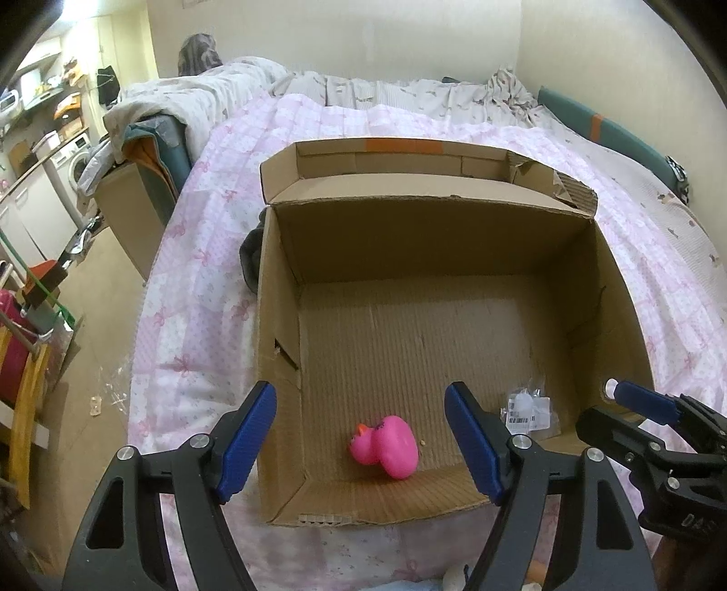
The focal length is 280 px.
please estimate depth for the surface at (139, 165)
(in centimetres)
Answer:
Roughly 29.2 cm.
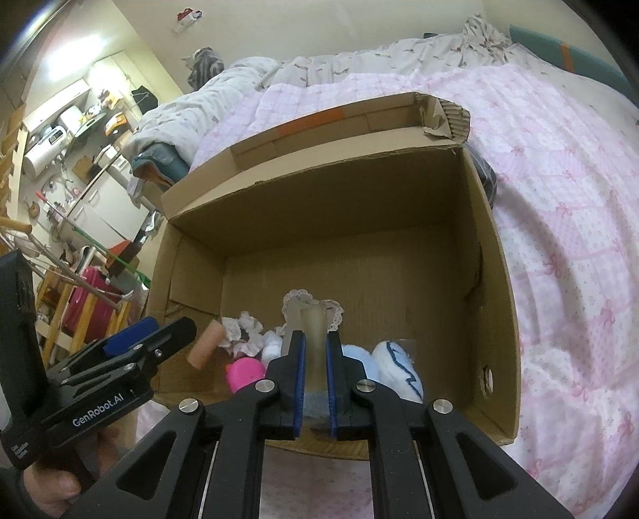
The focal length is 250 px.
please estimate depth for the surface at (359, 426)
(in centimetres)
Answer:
Roughly 6.3 cm.
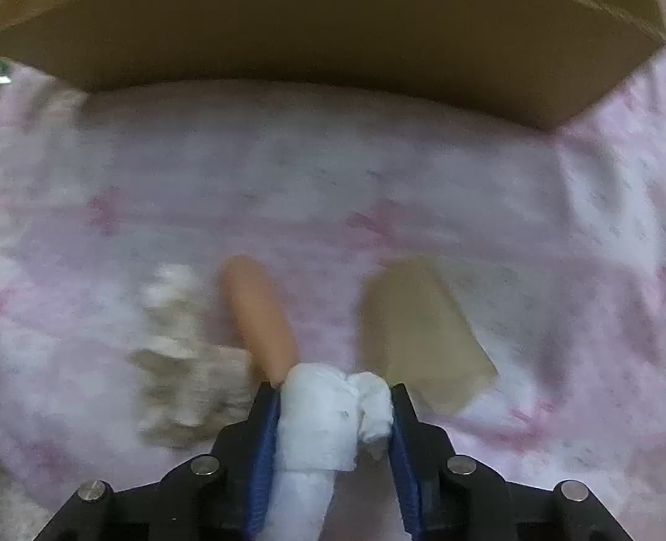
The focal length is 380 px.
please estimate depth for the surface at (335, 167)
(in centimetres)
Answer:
Roughly 14.3 cm.
